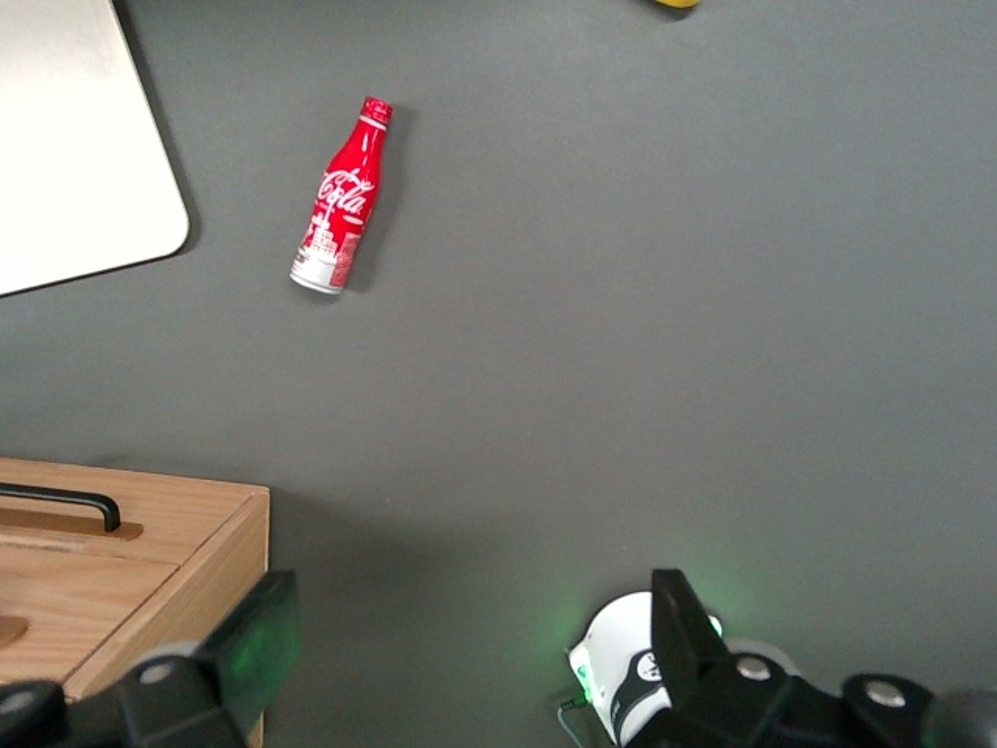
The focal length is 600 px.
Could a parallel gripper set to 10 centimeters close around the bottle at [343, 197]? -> Yes.
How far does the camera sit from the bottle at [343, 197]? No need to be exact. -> Approx. 56 centimeters.
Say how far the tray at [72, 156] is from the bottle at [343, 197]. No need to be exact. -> Approx. 28 centimeters.
